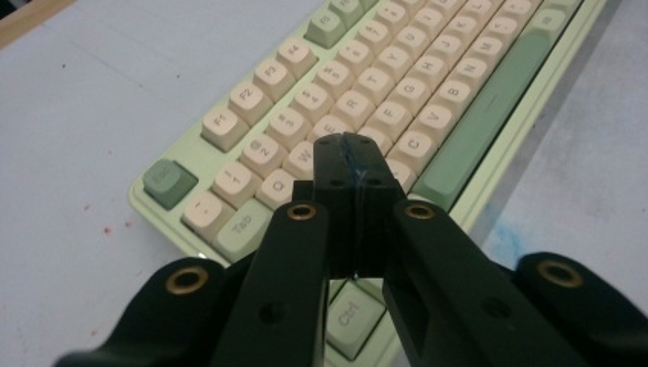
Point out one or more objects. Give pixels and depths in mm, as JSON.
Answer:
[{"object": "Tab key", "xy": [243, 228], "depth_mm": 140}]

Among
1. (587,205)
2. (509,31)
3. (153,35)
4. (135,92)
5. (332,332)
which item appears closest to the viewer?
(332,332)

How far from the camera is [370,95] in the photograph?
170 millimetres

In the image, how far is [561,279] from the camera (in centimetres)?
6.2

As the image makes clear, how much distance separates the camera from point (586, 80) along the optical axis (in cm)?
19.3

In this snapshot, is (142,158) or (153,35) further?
(153,35)

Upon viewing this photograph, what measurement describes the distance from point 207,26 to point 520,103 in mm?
233

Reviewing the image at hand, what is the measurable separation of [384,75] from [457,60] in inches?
1.73

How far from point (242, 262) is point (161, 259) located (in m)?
0.119

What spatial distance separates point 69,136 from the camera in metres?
0.224

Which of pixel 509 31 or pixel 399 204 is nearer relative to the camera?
pixel 399 204

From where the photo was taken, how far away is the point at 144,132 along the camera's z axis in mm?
218

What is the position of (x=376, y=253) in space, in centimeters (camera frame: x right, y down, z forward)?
(1.4, 1.9, 9.1)

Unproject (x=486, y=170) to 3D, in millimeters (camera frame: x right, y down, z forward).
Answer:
(74, -6, 150)

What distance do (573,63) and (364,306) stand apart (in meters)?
0.197

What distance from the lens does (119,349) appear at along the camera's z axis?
0.158 feet

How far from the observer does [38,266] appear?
0.586 feet

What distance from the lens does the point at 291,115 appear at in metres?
0.162
